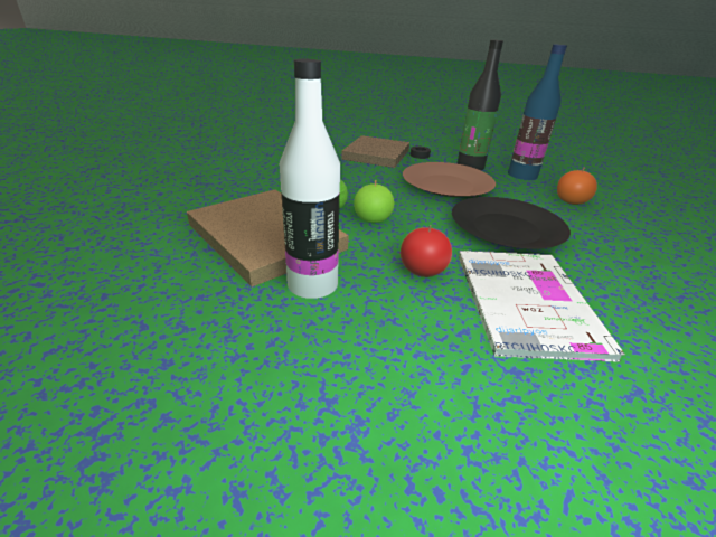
**Question:** How far away does the box at <376, 151> sit from the point where this was shot?
(1) 51.3 cm
(2) 224.6 cm
(3) 470.0 cm
(4) 107.4 cm
**Answer:** 4

**Question:** Are the camera and the bottle at <481, 112> separated by more than 200 cm?
(1) Yes
(2) No
**Answer:** 2

**Question:** is the spot at <212, 402> nearer to camera compared to the spot at <530, 348>
(1) Yes
(2) No
**Answer:** 1

